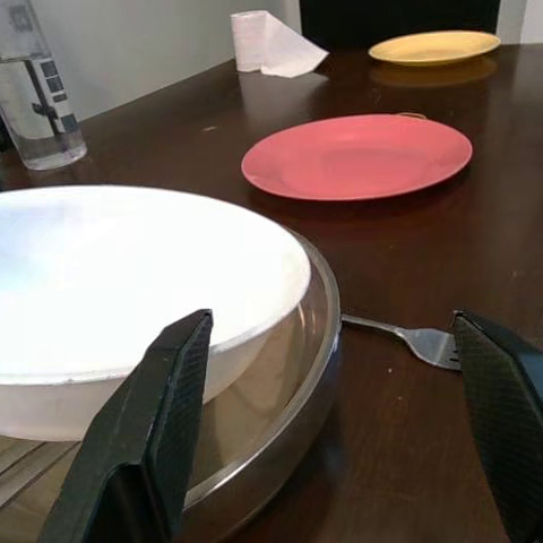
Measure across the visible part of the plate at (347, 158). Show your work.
Actual size ≈ 19.8 cm
Endpoints: (242, 165), (472, 150)
Apparent size = √((472 − 242)² + (165 − 150)²) = 230 px
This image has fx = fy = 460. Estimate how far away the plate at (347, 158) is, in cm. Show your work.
Distance from the camera = focal length × actual size / apparent size = 460 × 19.8 / 230 = 39.6 cm
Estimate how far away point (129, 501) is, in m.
0.066
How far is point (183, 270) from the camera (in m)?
0.210
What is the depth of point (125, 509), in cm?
6.5
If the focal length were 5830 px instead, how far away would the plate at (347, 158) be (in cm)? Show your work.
Distance from the camera = focal length × actual size / apparent size = 5830 × 19.8 / 230 = 501.9 cm
